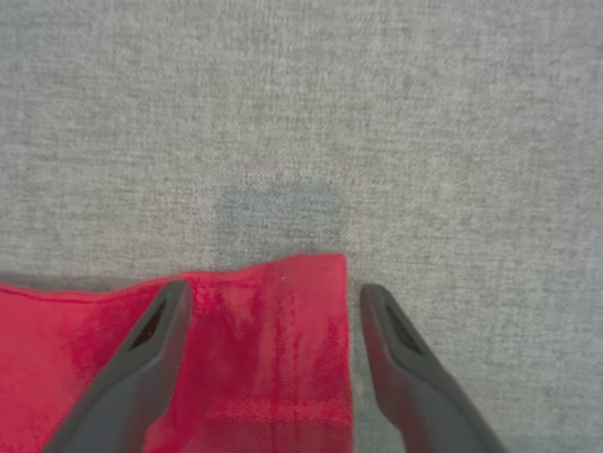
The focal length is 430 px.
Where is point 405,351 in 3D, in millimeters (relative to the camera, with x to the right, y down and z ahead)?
(20, 25, 84)

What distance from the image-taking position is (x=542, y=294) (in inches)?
4.62

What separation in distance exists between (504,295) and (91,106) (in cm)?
12.0

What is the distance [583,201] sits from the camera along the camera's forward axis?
11.9cm

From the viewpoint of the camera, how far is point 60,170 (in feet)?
0.356

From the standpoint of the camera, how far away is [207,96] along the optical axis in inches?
4.42

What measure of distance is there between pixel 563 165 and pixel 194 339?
0.350 feet

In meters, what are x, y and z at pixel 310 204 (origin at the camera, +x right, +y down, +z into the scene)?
(0.002, -0.006, 0.113)

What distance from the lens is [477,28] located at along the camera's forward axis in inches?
4.66

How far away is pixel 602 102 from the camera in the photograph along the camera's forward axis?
0.120 metres

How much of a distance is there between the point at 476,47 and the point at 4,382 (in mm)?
153

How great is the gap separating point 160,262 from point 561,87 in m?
0.115

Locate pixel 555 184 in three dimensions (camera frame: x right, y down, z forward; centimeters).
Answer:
(6.6, -1.1, 11.8)

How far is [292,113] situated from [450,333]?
0.234ft

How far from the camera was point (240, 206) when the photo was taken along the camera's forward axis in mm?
112

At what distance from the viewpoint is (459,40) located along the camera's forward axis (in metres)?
0.118

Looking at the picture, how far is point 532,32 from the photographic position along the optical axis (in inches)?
4.70
